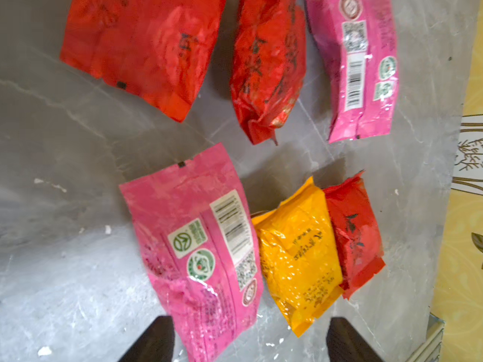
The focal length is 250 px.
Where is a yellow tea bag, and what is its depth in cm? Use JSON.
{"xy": [295, 231], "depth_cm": 15.9}
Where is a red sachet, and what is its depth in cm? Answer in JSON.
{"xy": [359, 245], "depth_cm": 20.6}
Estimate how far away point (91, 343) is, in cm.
13.0
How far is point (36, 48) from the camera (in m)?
0.101
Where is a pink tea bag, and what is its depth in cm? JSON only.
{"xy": [196, 236], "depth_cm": 11.6}
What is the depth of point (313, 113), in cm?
19.7
